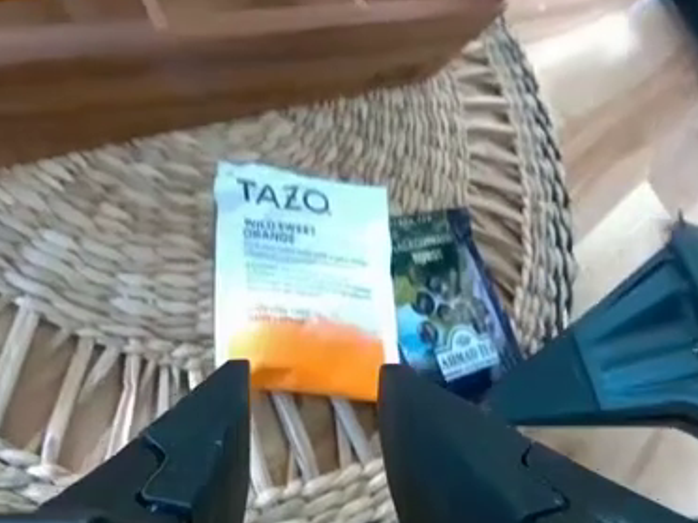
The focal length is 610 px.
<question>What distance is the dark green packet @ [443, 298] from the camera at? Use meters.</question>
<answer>The camera sees the dark green packet @ [443, 298] at a depth of 0.238 m.</answer>
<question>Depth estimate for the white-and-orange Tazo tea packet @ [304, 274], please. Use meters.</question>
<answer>Along the camera's viewing axis, the white-and-orange Tazo tea packet @ [304, 274] is 0.204 m out.</answer>
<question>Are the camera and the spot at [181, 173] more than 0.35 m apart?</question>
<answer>No.</answer>
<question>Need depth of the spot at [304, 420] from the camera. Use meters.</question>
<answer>The estimated depth of the spot at [304, 420] from the camera is 0.192 m.</answer>
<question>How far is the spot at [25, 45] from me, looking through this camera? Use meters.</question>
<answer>The camera sees the spot at [25, 45] at a depth of 0.129 m.</answer>
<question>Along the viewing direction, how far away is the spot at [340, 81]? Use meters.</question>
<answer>The depth at the spot at [340, 81] is 0.240 m.</answer>
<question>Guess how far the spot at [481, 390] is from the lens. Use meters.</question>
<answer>Judging by eye, the spot at [481, 390] is 0.231 m from the camera.</answer>
